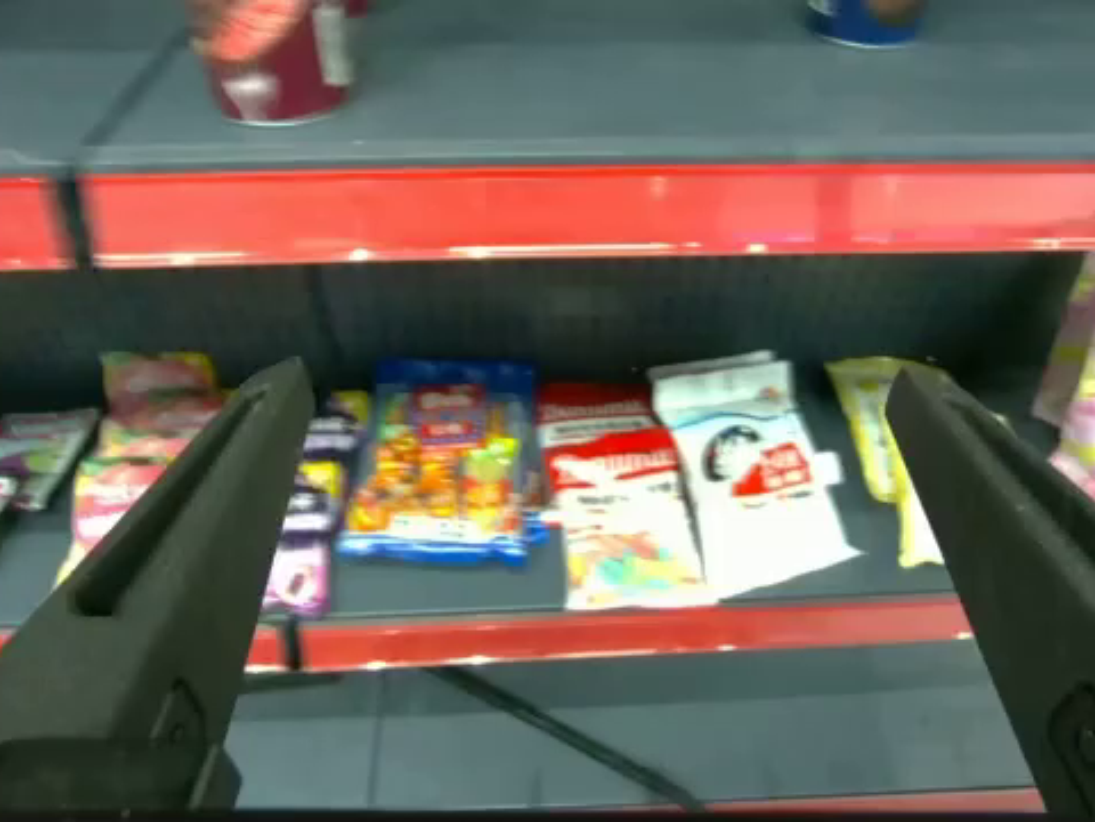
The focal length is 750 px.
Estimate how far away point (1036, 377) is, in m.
0.81
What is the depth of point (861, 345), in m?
0.82
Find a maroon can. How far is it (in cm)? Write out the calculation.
Location: (268, 42)
Edge pixels: (206, 62), (350, 62)
Size in the image = 350 - 206 = 144 px
True size ~ 6.6 cm
Depth = focal length * true size / size in the image = 750 * 6.6 / 144 = 34.4 cm
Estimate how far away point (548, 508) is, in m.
0.68
